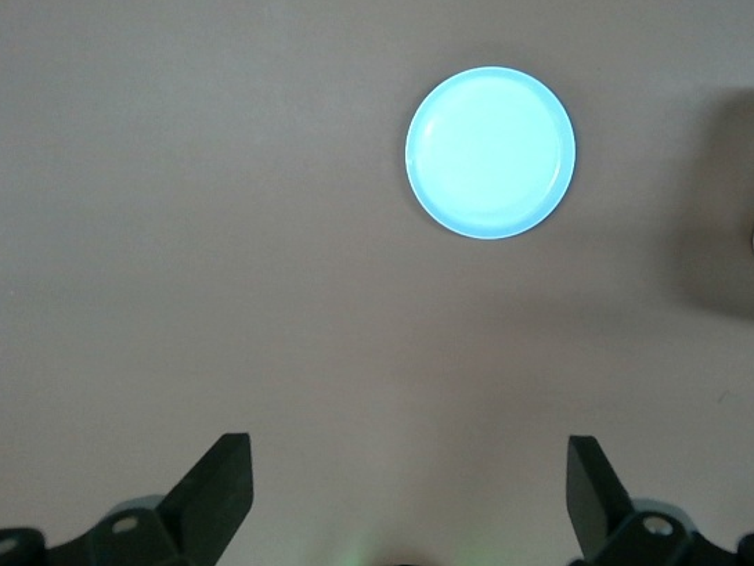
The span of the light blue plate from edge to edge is 18 centimetres.
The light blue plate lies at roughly 60 centimetres from the camera.
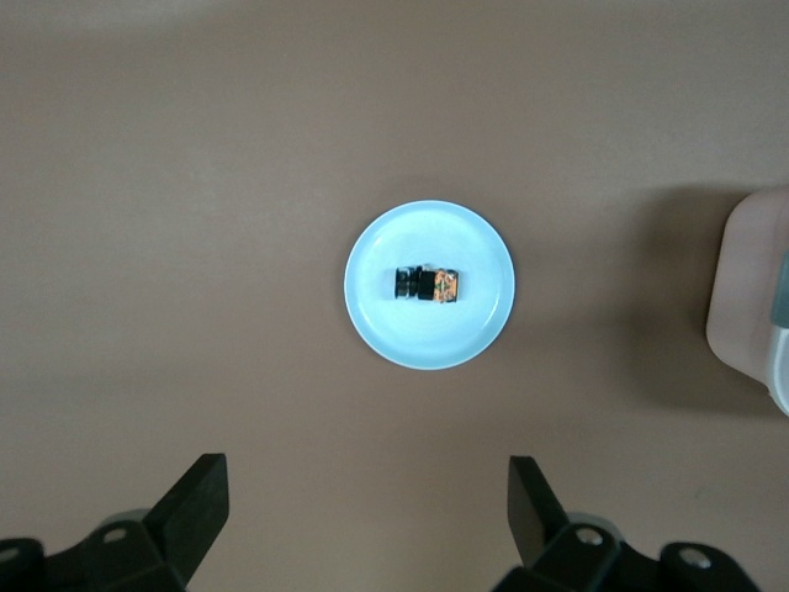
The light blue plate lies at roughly 54 centimetres from the camera.
